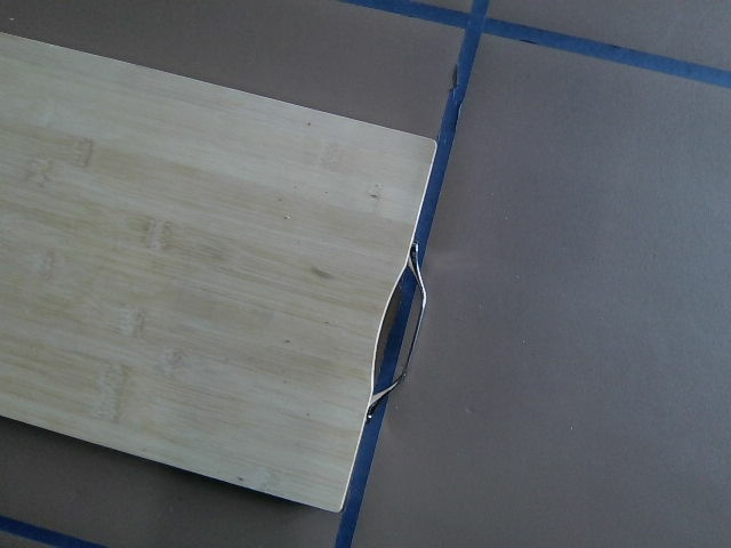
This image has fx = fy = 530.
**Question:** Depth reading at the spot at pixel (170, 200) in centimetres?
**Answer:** 34.8 cm

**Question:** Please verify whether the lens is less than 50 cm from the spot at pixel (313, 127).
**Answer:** yes

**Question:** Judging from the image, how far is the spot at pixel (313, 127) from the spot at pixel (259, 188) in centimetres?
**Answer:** 5.4 cm

